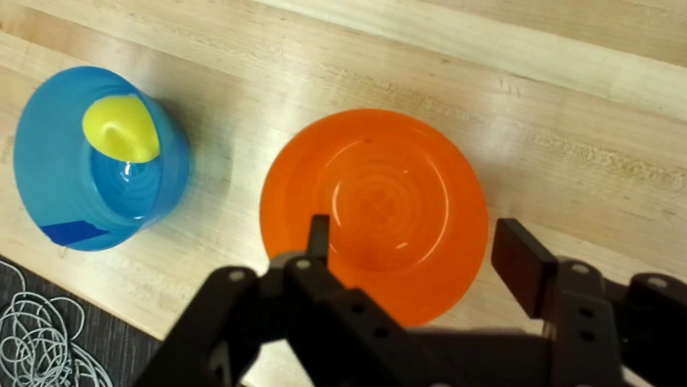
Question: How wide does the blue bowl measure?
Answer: It measures about 11.7cm.

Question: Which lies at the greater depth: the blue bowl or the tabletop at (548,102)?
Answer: The blue bowl is further away.

